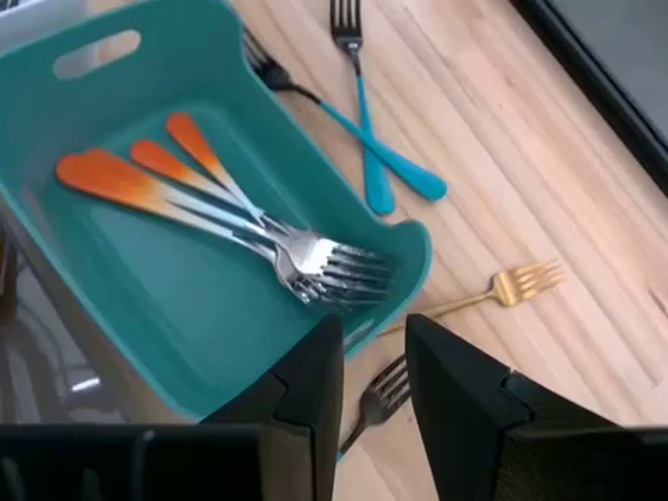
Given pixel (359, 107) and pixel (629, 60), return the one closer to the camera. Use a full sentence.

Comparing pixel (359, 107) with pixel (629, 60), the nearer to the camera is pixel (359, 107).

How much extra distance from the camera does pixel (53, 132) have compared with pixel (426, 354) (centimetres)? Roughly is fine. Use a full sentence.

How much farther pixel (53, 132) is than pixel (426, 354) from the camera: 16 cm.

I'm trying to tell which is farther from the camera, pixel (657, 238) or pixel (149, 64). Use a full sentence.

Looking at pixel (657, 238) and pixel (149, 64), the one further back is pixel (657, 238).

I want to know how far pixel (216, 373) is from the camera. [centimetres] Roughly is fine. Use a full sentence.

The distance between the lens and pixel (216, 373) is 25 cm.

